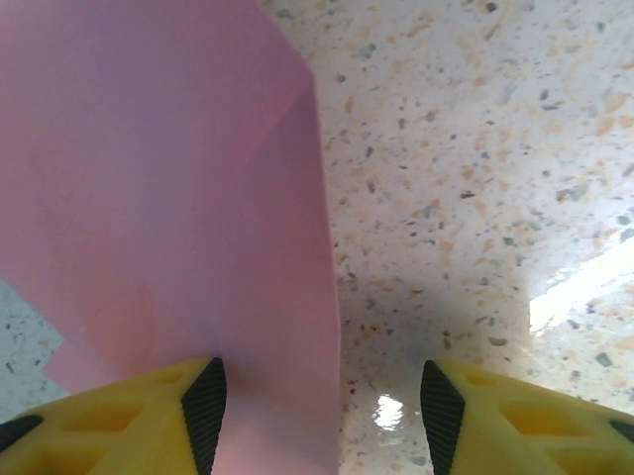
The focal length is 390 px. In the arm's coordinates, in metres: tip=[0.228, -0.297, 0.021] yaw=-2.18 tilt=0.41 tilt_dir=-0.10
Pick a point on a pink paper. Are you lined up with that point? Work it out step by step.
Pink paper: pixel (163, 228)
Going straight down, the gripper lands at: (329, 361)
Gap right in the image: about -0.045 m
Gap up in the image: about 0.035 m
Image right, in the arm's axes = (cos(yaw), sin(yaw)) = (cos(-2.18), sin(-2.18)) = (-0.572, -0.820)
Image up, in the arm's axes = (-sin(yaw), cos(yaw)) = (0.820, -0.572)
Move = gap right * image right + gap up * image up = -0.045 * (-0.572, -0.820) + 0.035 * (0.820, -0.572) = (0.054, 0.017) m
Target = tip + move = (0.228, -0.297) + (0.054, 0.017) = (0.282, -0.280) m
Length of the move = sqrt(0.054^2 + 0.017^2) = 0.057 m
Lined up (within 0.02 m)? 0.057 >= 0.02, so no
